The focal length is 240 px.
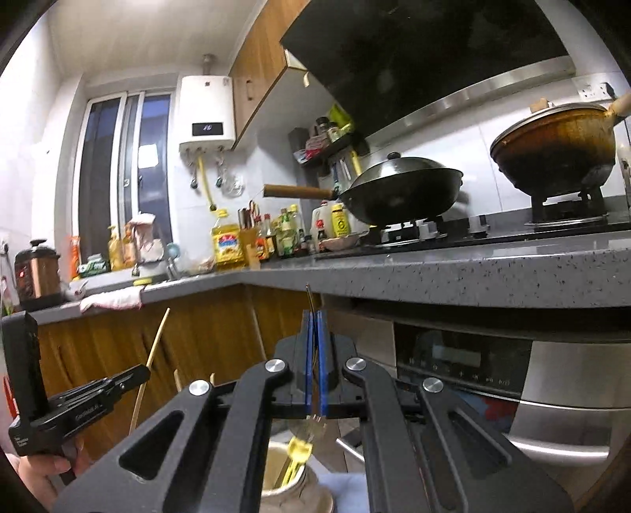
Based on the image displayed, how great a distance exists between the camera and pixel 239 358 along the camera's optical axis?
0.848 metres

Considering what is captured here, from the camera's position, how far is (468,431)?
0.047 m

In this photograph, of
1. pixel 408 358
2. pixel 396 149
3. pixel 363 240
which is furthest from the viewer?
pixel 363 240

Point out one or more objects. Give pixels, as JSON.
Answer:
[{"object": "ceramic holder", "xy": [297, 500]}]

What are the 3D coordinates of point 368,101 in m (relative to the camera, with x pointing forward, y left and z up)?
(0.738, -0.204, 0.577)

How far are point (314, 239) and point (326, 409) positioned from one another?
1.123 m

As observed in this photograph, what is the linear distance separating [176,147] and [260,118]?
0.561m

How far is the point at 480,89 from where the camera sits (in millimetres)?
456

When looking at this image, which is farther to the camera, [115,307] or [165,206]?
[165,206]

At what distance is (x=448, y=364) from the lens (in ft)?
0.792

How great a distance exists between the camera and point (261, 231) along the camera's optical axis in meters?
1.193

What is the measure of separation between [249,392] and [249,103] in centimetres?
134.4

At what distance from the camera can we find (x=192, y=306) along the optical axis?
2.536ft

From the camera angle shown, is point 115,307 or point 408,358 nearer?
point 408,358

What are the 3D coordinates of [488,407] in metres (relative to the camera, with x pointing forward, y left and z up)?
(0.182, -0.200, -0.169)

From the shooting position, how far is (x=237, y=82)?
1.163m

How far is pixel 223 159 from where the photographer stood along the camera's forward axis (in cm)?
134.6

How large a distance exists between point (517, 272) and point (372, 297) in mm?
181
